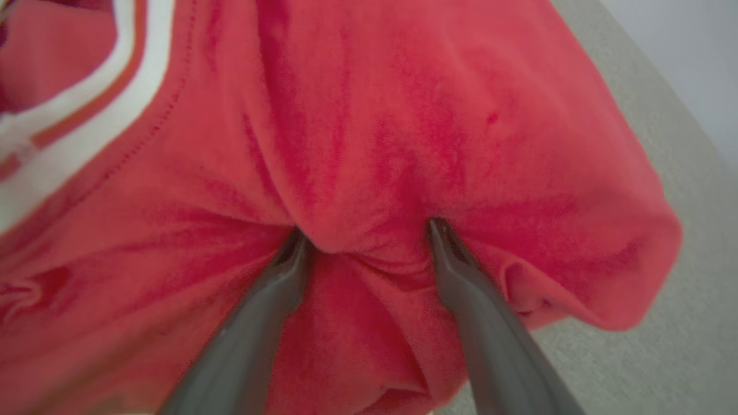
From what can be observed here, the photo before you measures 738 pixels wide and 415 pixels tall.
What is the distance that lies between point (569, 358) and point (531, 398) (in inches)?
3.13

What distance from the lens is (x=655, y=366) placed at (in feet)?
0.406

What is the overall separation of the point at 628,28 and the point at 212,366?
27.4 centimetres

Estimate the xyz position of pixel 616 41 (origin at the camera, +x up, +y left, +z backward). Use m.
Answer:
(0.106, -0.146, -0.158)

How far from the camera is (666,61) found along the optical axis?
17.5 centimetres

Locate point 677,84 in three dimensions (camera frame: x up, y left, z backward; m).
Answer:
(0.089, -0.203, -0.173)

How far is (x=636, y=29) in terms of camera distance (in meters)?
0.172

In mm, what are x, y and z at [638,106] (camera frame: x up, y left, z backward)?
(64, -151, -151)

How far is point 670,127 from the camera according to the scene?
0.157m

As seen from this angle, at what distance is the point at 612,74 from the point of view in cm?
14.9

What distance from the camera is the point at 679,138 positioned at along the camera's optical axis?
0.158 meters

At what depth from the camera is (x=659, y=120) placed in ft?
0.508

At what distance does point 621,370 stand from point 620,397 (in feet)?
0.039

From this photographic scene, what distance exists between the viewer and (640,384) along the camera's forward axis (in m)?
0.120

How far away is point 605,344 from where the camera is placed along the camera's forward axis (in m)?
0.117
